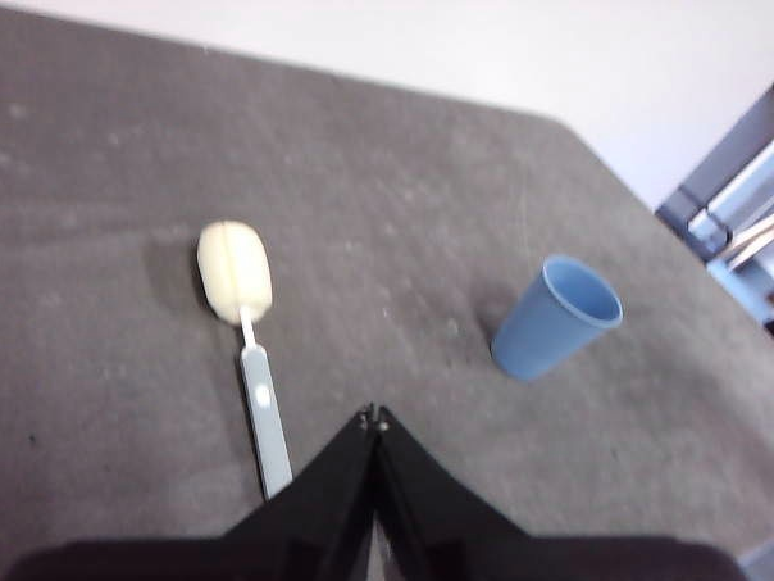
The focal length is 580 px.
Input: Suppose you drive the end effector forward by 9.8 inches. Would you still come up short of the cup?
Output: yes
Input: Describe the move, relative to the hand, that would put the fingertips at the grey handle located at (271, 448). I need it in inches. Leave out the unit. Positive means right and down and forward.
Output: -2.7, 5.9, 8.4
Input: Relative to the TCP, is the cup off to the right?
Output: yes
